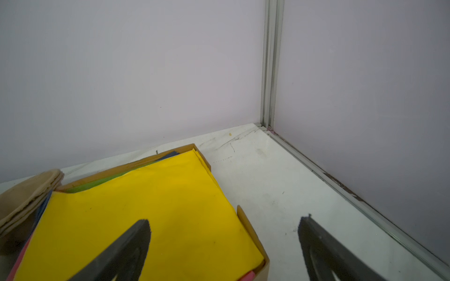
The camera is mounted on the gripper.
the cardboard tray near (x=261, y=270) target offset from the jaw tips (centimetres; count right and up and forward as positive): 3.1, -5.7, 0.6
